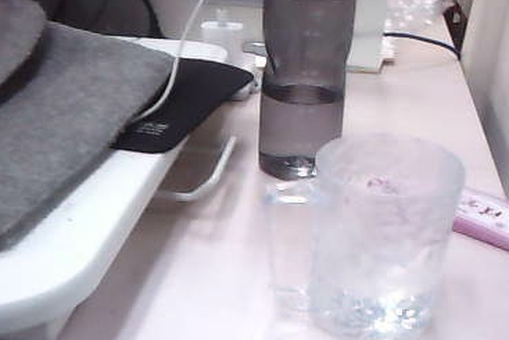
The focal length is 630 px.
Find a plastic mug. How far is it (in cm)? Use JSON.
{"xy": [357, 261], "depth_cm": 32.9}
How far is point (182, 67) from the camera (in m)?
0.578
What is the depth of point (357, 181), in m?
0.352
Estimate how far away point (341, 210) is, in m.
0.315
